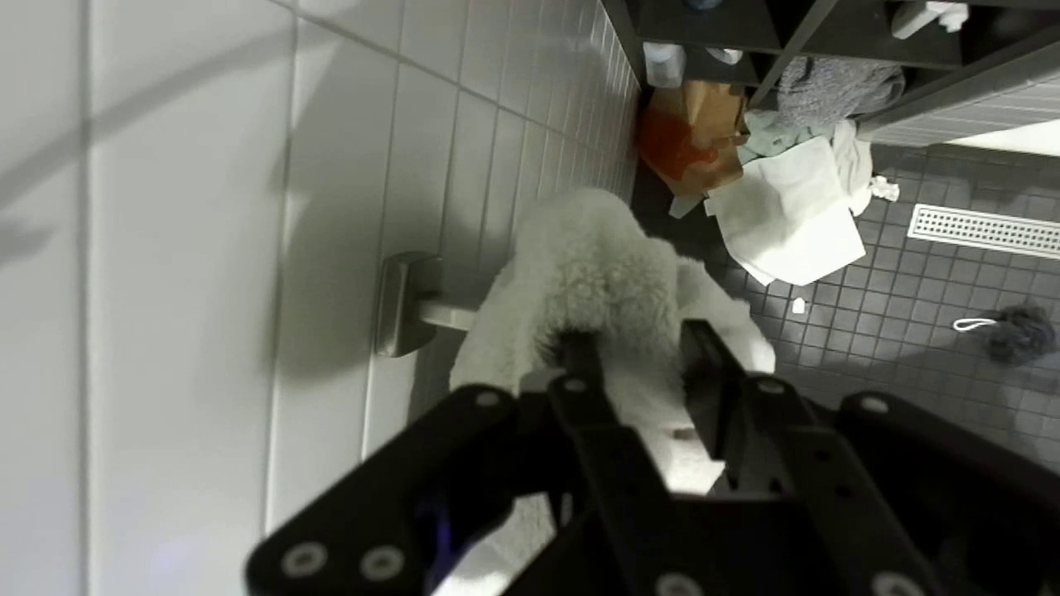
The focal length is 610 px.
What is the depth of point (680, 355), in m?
0.17
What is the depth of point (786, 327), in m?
1.48
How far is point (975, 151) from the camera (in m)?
1.25
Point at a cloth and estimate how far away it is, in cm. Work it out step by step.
Position in the image: (782, 209)
Endpoints: (764, 158), (810, 281)
Span in pixels = √((810 - 764)² + (281 - 158)²) = 131 px
True span ≈ 30.3 cm
Distance from the camera = focal length · true span / span in pixels = 610 · 30.3 / 131 = 141.1 cm
